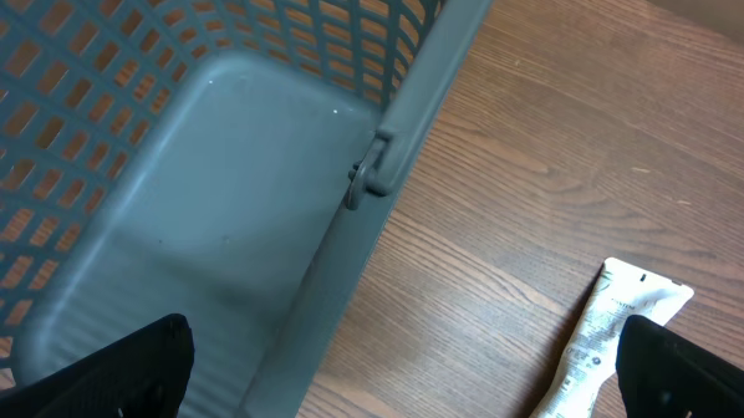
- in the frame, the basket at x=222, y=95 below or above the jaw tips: above
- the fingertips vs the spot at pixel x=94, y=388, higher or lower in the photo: higher
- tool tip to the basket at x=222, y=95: 397 mm
